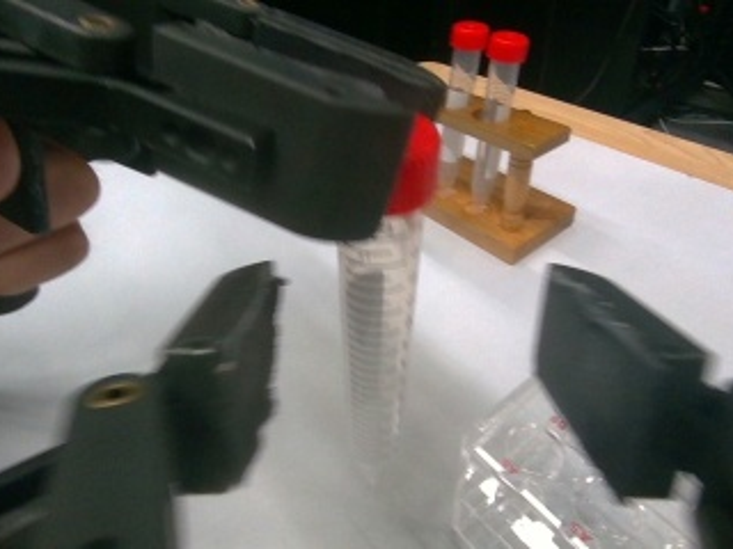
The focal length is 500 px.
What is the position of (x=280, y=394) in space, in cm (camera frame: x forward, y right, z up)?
(26.3, -4.6, -6.4)

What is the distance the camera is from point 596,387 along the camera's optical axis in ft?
0.309

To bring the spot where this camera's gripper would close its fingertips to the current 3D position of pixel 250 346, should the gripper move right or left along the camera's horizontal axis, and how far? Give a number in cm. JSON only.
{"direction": "left", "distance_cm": 2.9}

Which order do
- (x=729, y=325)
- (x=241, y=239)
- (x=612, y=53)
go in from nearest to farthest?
(x=729, y=325) → (x=241, y=239) → (x=612, y=53)

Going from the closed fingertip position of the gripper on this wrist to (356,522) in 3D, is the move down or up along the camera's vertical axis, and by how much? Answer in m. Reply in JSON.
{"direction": "down", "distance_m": 0.098}

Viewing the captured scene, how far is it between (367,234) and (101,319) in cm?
30.4

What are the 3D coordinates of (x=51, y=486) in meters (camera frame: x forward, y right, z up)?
(0.062, -0.040, -0.027)

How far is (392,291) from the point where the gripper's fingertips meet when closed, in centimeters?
2.7

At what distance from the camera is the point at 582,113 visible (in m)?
0.529

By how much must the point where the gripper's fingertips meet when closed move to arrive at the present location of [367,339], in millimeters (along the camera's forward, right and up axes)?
(-19, -7, -4)

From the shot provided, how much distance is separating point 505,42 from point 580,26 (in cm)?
131.3

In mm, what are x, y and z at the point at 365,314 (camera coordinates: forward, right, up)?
(90, 0, -7)

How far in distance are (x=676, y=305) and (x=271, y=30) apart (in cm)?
29.1

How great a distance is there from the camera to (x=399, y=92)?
0.078 metres

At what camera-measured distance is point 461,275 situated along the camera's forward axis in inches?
12.77

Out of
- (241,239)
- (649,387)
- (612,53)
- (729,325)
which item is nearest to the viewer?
(649,387)

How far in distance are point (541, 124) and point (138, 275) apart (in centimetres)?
28.3

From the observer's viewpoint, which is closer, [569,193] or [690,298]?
[690,298]

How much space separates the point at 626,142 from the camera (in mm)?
476

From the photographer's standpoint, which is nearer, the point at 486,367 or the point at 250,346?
the point at 250,346

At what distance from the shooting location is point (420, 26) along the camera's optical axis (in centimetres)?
147.7

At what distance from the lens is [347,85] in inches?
2.34

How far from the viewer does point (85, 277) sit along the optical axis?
0.347 meters

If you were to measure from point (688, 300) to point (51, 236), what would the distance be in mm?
319

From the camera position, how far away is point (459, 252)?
34.2 centimetres

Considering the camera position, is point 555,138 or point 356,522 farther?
point 555,138

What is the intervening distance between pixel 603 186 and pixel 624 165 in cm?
3.9
